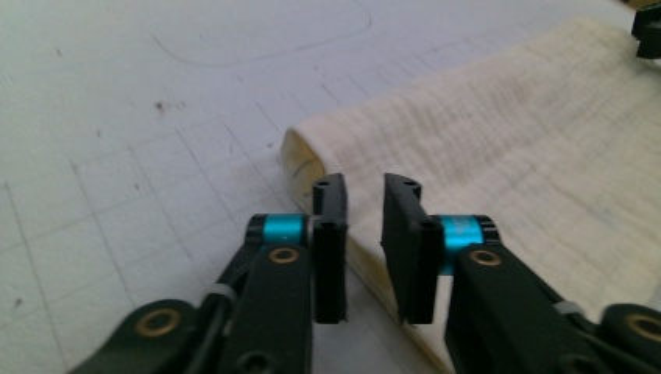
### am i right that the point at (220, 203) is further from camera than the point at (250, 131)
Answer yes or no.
no

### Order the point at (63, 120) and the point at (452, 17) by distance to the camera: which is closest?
the point at (63, 120)

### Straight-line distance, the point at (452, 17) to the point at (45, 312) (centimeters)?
30.2 cm

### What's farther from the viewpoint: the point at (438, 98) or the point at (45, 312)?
the point at (438, 98)

